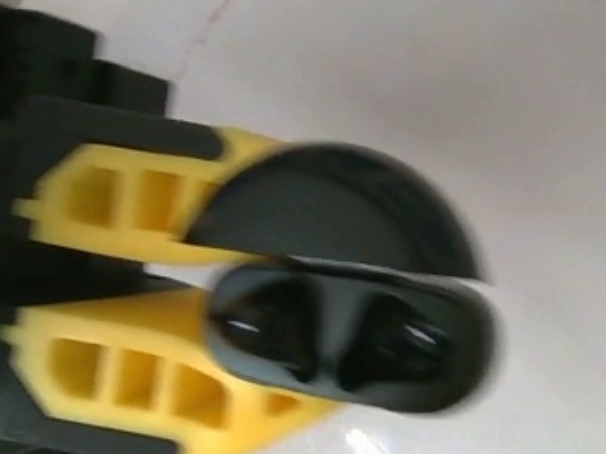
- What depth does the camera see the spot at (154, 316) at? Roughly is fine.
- About 14 centimeters.
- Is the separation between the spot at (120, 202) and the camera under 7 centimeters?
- No.
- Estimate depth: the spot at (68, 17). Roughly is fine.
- About 52 centimeters.
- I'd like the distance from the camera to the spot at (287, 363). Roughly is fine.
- About 11 centimeters.
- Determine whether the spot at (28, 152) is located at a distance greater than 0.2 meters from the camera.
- No.
